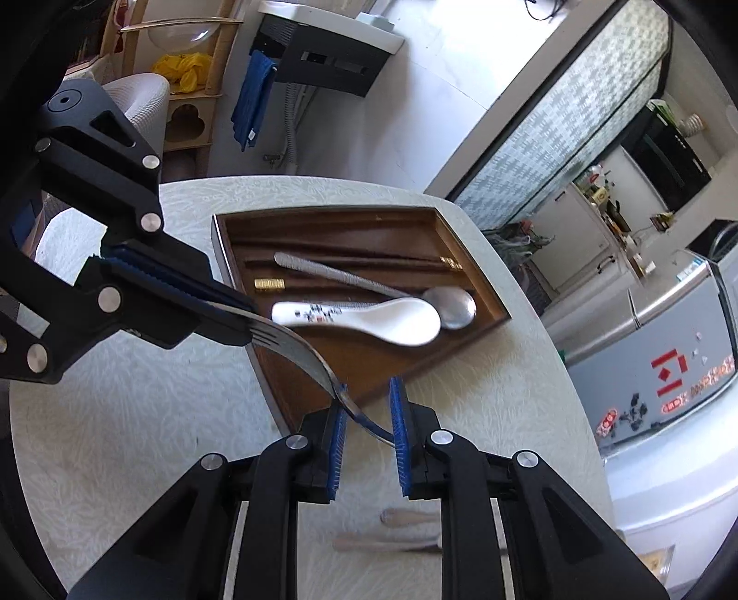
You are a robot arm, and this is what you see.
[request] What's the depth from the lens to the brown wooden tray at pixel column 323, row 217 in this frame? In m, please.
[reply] 0.259 m
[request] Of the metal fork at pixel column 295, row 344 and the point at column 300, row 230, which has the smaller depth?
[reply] the metal fork at pixel column 295, row 344
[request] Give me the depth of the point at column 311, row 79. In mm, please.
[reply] 609 mm
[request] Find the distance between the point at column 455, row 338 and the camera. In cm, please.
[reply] 26.3 cm
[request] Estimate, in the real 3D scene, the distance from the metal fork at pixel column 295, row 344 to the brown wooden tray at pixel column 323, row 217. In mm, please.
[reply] 197 mm
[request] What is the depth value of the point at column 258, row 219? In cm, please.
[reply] 21.5 cm
